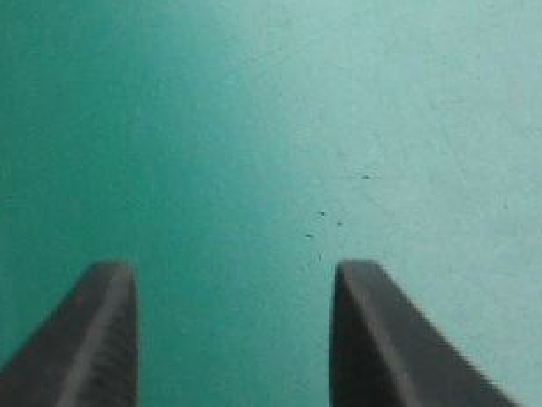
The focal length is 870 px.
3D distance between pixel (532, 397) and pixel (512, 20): 0.196 m
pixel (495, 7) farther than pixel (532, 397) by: 0.075 m
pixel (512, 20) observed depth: 0.473 m
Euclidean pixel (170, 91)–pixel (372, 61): 0.115 m
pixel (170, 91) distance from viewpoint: 0.494 m
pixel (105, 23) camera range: 0.520 m
